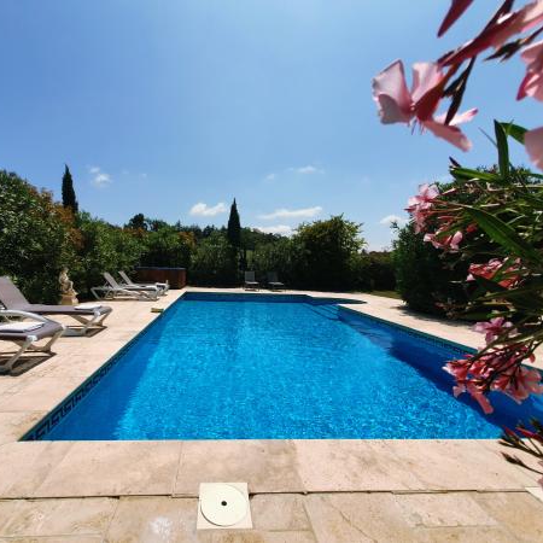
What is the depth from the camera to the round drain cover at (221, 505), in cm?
212.8
